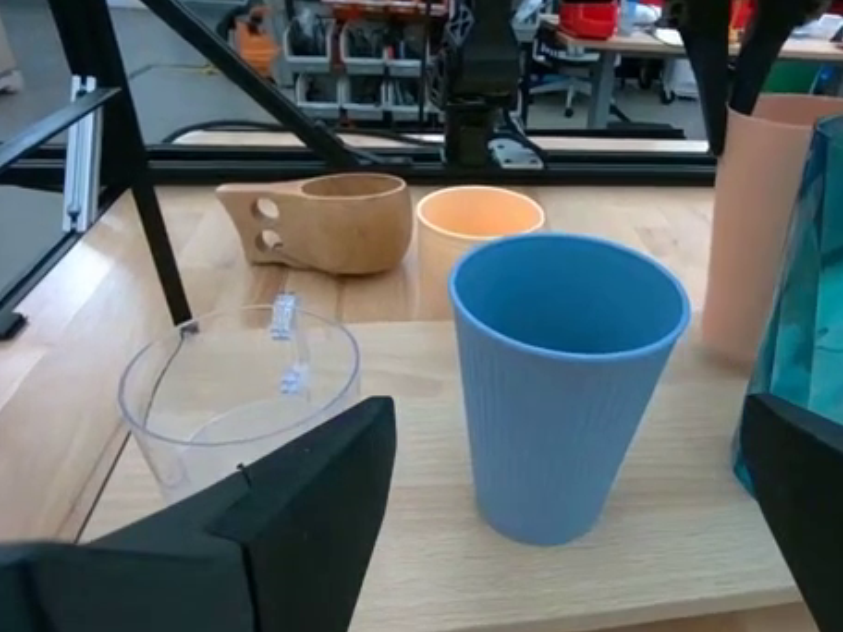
If the image is cropped to the columns between its left edge and the blue cup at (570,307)'s center, is the tan mug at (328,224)'s center inside the crop? yes
Imagine looking back at the camera from the far side of the scene. Would the tan mug be on your right or left compared to the blue cup? right
If a grayscale depth render shows close things white and distant things black, which would be blacker, the blue cup or the tan mug? the tan mug
